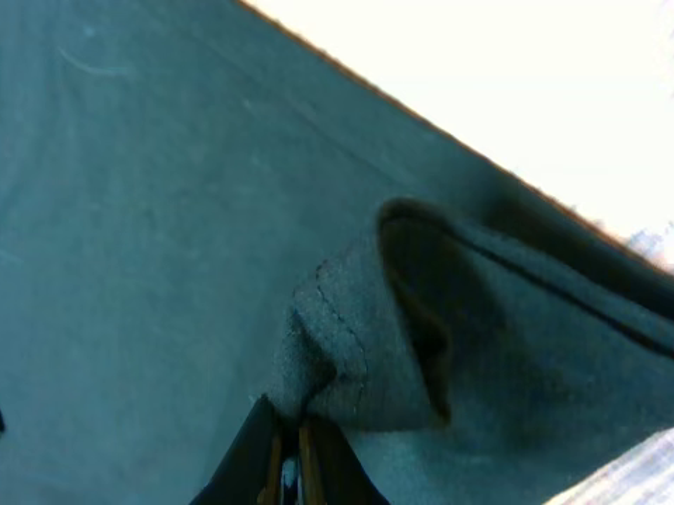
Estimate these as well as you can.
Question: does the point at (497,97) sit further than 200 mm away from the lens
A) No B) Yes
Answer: A

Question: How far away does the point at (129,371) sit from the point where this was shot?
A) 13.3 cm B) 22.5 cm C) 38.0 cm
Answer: B

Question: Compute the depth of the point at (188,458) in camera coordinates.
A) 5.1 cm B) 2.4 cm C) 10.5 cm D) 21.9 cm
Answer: D

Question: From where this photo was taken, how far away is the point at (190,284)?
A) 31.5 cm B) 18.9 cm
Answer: B

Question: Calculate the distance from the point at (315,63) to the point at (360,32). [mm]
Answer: 16 mm

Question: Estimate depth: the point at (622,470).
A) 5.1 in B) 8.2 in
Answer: A

